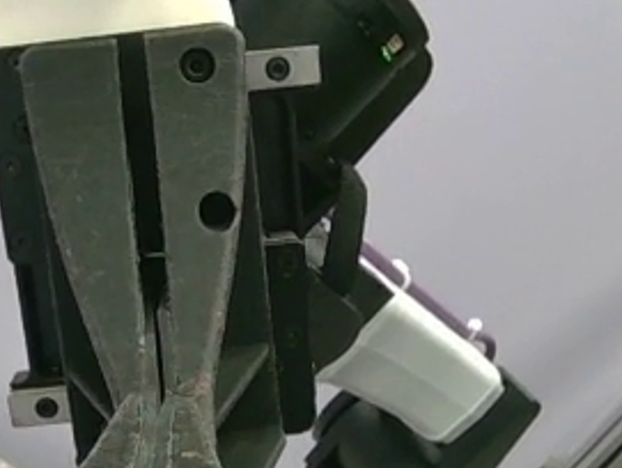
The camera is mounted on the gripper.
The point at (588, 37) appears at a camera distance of 78.4 centimetres.
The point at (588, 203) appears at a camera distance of 82.6 centimetres.
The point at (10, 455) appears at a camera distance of 95.2 centimetres.
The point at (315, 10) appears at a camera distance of 28.2 centimetres.
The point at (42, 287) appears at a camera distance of 21.5 centimetres.
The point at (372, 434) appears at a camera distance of 55.2 centimetres.
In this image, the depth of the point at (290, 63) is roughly 21.8 centimetres.
